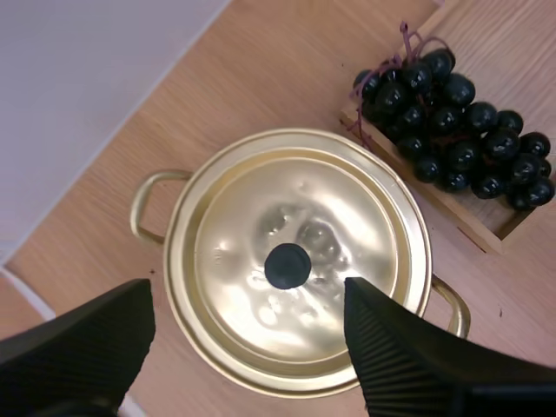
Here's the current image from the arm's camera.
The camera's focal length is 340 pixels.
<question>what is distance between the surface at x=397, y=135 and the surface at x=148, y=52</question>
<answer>roughly 22.6 cm</answer>
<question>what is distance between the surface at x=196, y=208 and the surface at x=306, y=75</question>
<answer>roughly 15.3 cm</answer>
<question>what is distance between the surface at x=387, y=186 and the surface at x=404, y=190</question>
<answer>roughly 1.1 cm</answer>
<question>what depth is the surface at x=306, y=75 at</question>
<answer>Roughly 29.1 cm.</answer>
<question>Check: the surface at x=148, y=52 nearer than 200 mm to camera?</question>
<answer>Nope</answer>
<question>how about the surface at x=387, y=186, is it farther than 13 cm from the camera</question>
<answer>Yep</answer>
